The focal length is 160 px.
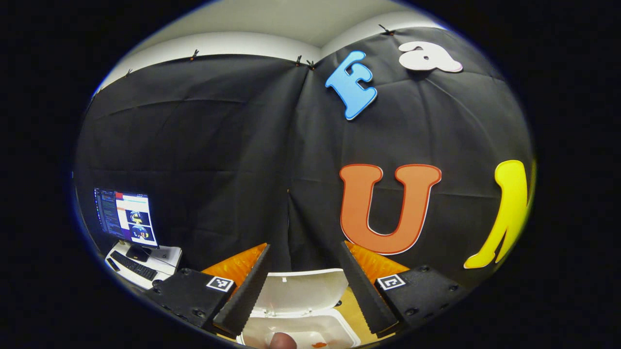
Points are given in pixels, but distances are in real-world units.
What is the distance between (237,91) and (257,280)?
2.639 feet

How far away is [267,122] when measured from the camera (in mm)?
645

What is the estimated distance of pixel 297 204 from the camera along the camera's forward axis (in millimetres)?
647

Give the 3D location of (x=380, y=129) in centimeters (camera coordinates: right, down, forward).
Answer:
(20.9, -16.7, 40.1)

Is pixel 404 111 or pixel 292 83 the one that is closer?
pixel 404 111

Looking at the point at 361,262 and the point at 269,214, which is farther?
the point at 269,214

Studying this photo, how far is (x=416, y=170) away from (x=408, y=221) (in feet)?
0.47

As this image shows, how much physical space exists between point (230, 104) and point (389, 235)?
0.83m

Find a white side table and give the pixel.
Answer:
(167, 257)

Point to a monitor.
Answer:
[126,218]

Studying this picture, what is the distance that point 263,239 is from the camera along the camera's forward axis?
25.90 inches

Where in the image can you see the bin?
(300, 329)

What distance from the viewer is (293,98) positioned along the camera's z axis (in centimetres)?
67.8

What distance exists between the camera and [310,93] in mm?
654

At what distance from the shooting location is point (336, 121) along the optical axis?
0.54 m

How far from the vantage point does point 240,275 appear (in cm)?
7.3

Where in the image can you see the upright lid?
(300,290)

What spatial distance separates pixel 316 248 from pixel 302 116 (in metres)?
0.66

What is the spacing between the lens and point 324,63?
0.58 meters

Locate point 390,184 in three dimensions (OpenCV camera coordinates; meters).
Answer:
(0.215, 0.016, 0.373)

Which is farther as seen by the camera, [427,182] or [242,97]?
[242,97]
